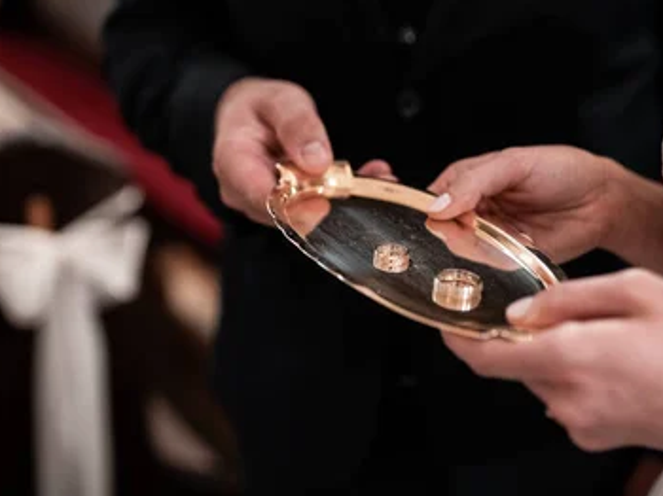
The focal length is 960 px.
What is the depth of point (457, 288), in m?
0.584
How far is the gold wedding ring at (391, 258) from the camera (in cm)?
62.4
